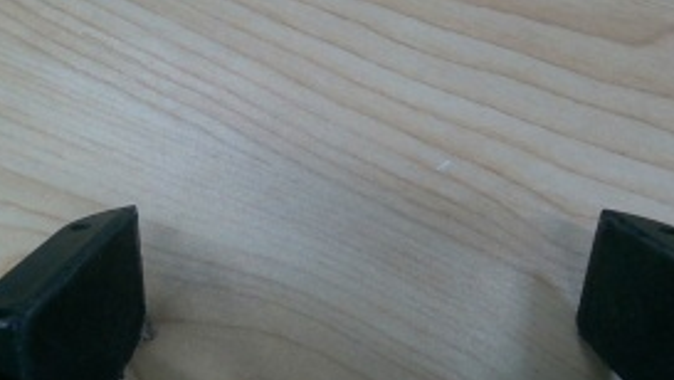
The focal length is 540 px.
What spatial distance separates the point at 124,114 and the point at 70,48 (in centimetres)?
2.6

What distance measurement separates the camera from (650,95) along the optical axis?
0.133 m

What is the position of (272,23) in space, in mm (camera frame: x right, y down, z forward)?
(-17, -42, 138)

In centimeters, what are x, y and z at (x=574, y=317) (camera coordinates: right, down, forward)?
(4.6, 2.5, 10.5)

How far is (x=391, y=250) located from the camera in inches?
4.32

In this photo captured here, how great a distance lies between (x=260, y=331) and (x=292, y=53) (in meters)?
0.069

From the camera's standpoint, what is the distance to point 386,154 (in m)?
0.121

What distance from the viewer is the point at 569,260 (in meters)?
0.111

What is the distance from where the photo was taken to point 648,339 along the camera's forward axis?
77 mm

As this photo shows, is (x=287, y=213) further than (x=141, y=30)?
No

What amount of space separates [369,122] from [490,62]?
0.117 feet

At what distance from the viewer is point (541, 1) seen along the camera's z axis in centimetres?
14.7

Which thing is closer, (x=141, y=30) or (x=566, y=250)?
(x=566, y=250)

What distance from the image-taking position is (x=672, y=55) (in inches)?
5.50

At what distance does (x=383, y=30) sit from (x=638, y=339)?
0.092 m

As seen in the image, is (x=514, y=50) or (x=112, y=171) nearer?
(x=112, y=171)

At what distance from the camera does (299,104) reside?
12.6cm

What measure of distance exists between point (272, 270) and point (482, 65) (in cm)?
7.3

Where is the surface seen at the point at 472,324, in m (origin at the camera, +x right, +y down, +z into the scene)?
(0.026, 0.026, 0.103)

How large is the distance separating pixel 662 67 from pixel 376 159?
7.7 centimetres

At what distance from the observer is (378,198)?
115 mm
